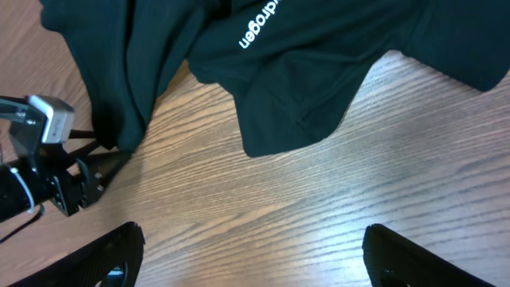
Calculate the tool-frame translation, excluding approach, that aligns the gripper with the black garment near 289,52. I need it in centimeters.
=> The sideways and vertical offset from the gripper's axis to the black garment near 289,52 is 3.2 cm to the right and 4.9 cm up.
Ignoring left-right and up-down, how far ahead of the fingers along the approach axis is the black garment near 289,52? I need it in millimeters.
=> Along the tool axis, the black garment near 289,52 sits beyond the tool tip by 172 mm.
